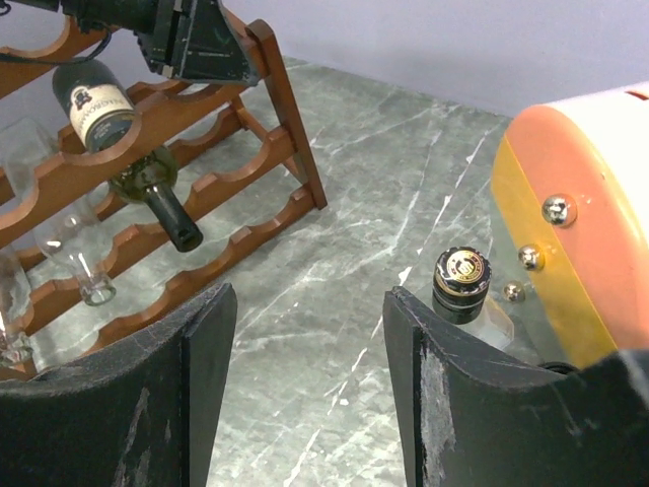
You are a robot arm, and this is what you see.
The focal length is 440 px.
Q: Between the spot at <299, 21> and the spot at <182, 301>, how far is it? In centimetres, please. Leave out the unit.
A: 48.4
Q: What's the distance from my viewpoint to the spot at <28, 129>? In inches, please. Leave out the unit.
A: 19.8
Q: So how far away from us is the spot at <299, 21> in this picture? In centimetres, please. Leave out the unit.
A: 71.5
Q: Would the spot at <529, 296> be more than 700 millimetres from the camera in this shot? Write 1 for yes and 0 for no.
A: 0
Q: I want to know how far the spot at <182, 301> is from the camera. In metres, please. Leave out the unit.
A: 0.559
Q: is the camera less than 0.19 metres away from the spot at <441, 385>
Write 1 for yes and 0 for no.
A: 1
